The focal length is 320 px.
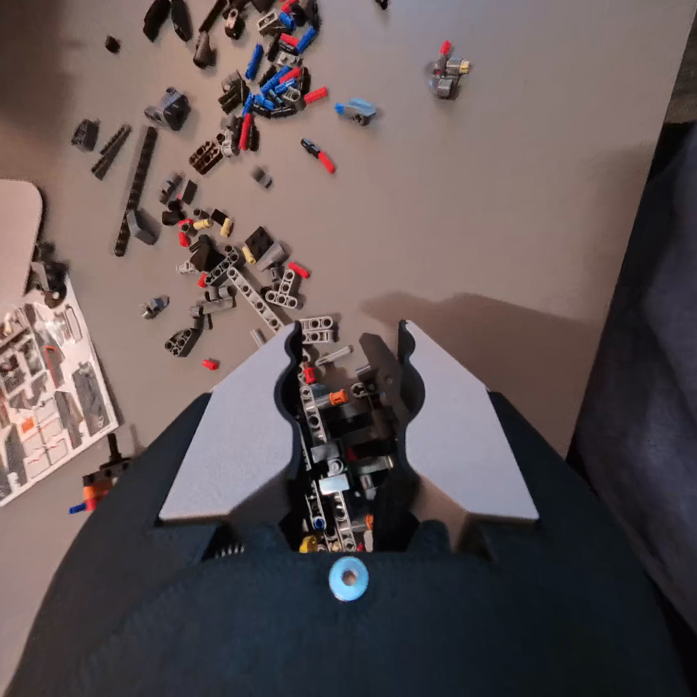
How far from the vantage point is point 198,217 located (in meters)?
0.229

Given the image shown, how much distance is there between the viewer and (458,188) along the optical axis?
0.606 feet

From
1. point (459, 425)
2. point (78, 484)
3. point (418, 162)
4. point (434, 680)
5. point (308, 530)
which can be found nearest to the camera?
point (434, 680)

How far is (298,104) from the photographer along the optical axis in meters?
0.215

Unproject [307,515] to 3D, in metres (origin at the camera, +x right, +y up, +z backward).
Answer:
(-0.021, -0.083, -0.157)

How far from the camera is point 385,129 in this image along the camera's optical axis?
0.201 metres

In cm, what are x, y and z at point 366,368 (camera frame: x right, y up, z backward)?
(0.8, -1.0, -15.7)

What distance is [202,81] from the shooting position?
0.811 feet

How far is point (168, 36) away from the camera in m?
0.261

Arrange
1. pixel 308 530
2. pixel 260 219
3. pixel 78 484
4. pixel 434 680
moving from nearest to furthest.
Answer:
pixel 434 680, pixel 308 530, pixel 260 219, pixel 78 484

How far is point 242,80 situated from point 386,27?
102 mm

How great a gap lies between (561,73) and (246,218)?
0.200 meters

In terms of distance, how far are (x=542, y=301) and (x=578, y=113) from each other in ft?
0.329

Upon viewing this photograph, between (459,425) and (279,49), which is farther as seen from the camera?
(279,49)

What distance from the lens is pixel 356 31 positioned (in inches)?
8.38

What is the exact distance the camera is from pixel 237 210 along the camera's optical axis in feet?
0.749

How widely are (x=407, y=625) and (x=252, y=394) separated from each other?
0.066 m

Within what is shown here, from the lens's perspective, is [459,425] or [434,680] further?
[459,425]

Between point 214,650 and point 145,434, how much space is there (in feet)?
0.776

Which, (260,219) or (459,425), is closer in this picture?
(459,425)

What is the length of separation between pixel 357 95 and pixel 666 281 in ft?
0.660

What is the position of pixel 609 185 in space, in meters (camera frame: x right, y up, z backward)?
(0.132, 0.082, -0.163)

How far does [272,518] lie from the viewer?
0.070 meters
